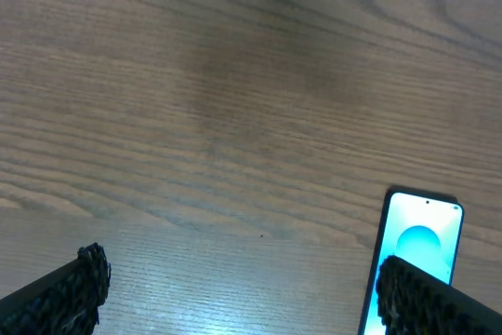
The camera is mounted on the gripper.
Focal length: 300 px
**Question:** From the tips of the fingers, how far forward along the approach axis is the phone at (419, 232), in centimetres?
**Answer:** Estimated 15.4 cm.

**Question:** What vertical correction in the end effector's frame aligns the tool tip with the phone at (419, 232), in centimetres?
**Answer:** Move 10.4 cm down.

